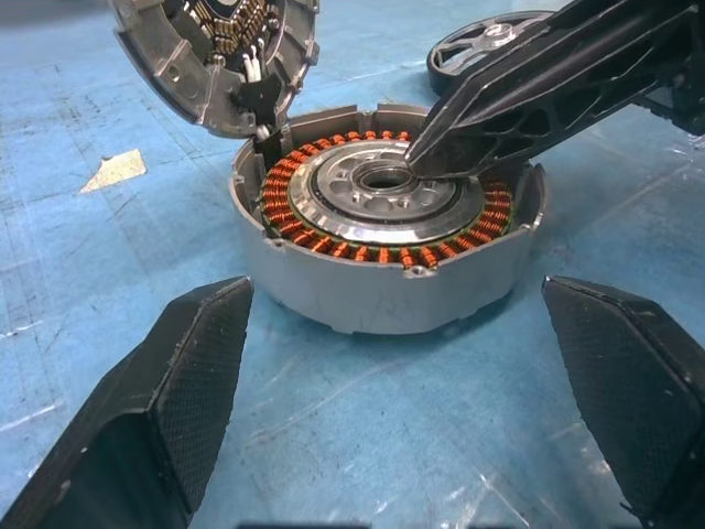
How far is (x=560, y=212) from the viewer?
0.17 meters

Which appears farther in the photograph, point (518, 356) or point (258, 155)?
point (258, 155)

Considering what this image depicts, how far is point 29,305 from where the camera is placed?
134mm

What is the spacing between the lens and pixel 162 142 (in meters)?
0.21

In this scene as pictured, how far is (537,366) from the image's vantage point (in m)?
0.12

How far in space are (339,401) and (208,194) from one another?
0.360 feet

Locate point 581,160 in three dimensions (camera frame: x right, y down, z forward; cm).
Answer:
(10.1, -4.9, 19.2)

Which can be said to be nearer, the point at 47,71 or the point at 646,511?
the point at 646,511

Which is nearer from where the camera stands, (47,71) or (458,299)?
(458,299)

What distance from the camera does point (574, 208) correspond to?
16.6 centimetres

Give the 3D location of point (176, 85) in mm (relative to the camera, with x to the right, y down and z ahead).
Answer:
(-45, -47, 111)

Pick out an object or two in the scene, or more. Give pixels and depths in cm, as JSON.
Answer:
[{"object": "motor housing", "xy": [384, 281], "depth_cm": 10.4}]

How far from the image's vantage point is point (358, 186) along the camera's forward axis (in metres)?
0.13

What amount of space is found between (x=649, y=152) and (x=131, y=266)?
0.722ft

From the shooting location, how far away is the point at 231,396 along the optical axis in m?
0.09

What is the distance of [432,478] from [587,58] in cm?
10.7

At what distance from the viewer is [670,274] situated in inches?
5.47

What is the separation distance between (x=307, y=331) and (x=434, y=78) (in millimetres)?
184
